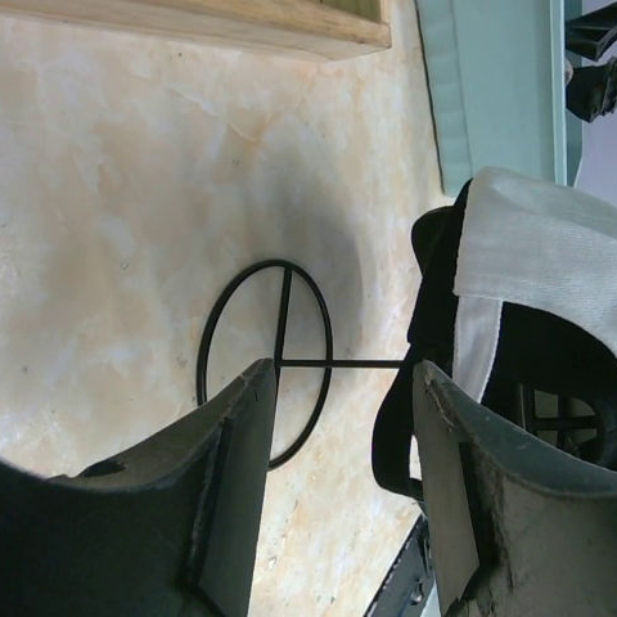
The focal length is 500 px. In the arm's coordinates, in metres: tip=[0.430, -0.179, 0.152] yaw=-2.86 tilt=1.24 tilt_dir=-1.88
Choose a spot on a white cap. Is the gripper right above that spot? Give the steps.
White cap: at (545, 247)
Where the gripper would land: (86, 358)
Error right in the image: about 0.078 m
Error up in the image: about 0.044 m
Image right, in the arm's axes = (cos(yaw), sin(yaw)) = (cos(-2.86), sin(-2.86)) = (-0.961, -0.278)
Image up, in the arm's axes = (-sin(yaw), cos(yaw)) = (0.278, -0.961)
Move = error right * image right + error up * image up = 0.078 * (-0.961, -0.278) + 0.044 * (0.278, -0.961) = (-0.063, -0.064) m
New position = tip + move = (0.430, -0.179) + (-0.063, -0.064) = (0.367, -0.243) m
Length of the move = sqrt((-0.063)^2 + (-0.064)^2) = 0.090 m
Lined up (within 0.02 m)? 0.090 >= 0.02, so no
